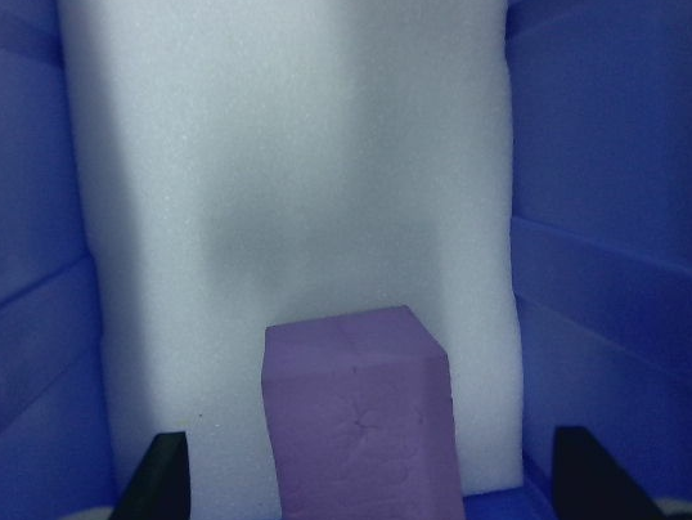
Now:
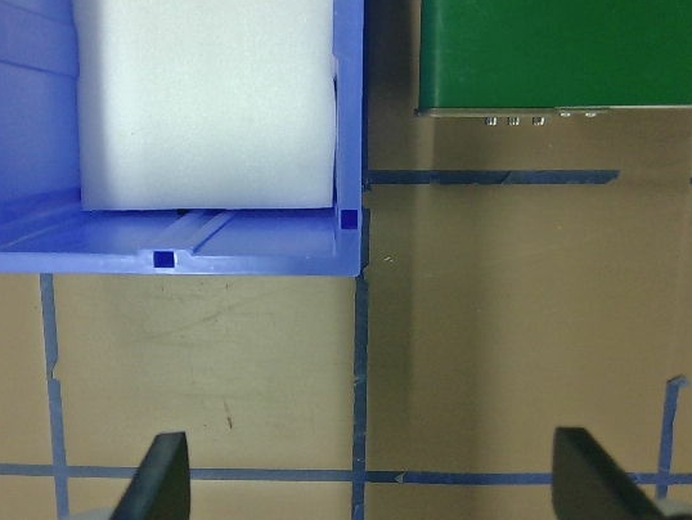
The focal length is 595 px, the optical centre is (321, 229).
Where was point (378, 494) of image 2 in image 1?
out of view
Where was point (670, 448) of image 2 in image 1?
out of view
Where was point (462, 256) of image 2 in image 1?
hidden
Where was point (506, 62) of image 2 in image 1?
out of view
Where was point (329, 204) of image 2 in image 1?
[523, 486]
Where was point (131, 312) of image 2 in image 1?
out of view
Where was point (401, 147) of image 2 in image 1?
hidden
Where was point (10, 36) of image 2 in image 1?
[1, 369]
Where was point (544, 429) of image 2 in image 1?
out of view
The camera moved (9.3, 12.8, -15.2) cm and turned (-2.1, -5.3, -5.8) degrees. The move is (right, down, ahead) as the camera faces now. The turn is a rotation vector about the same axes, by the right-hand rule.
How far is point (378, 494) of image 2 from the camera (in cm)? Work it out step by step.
Same point in image 1: out of view, so can't triangulate
Depth by eye ~ 47.8 cm
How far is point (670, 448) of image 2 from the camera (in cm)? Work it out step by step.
Same point in image 1: out of view, so can't triangulate
Depth by eye ~ 46.2 cm
